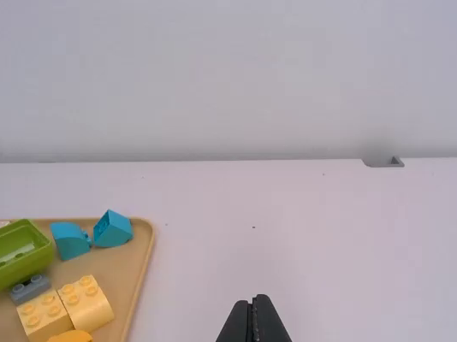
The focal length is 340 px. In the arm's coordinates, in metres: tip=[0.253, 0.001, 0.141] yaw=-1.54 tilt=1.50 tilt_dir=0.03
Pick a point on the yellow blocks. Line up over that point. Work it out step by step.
Yellow blocks: pixel (87, 305)
Going straight down, the gripper lands: below the picture
Offset right in the picture ≈ -0.145 m
Offset up in the picture ≈ 0.141 m
Picture right, in the arm's axes = (cos(yaw), sin(yaw)) = (cos(-1.54), sin(-1.54)) = (0.031, -1.000)
Picture up, in the arm's axes = (-sin(yaw), cos(yaw)) = (1.000, 0.031)
Move = offset right * picture right + offset up * picture up = -0.145 * (0.031, -1.000) + 0.141 * (1.000, 0.031) = (0.137, 0.149) m
Target = tip + move = (0.253, 0.001) + (0.137, 0.149) = (0.390, 0.150) m
Distance to move = sqrt(0.137^2 + 0.149^2) = 0.202 m
Lined up before moving (within 0.02 m)? 0.202 >= 0.02, so no
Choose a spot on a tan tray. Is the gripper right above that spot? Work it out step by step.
Tan tray: pixel (123, 280)
Going straight down, the gripper lands: below the picture
Offset right in the picture ≈ -0.131 m
Offset up in the picture ≈ 0.187 m
Picture right, in the arm's axes = (cos(yaw), sin(yaw)) = (cos(-1.54), sin(-1.54)) = (0.031, -1.000)
Picture up, in the arm's axes = (-sin(yaw), cos(yaw)) = (1.000, 0.031)
Move = offset right * picture right + offset up * picture up = -0.131 * (0.031, -1.000) + 0.187 * (1.000, 0.031) = (0.183, 0.137) m
Target = tip + move = (0.253, 0.001) + (0.183, 0.137) = (0.436, 0.138) m
Distance to move = sqrt(0.183^2 + 0.137^2) = 0.229 m
Lined up (within 0.02 m)? 0.229 >= 0.02, so no
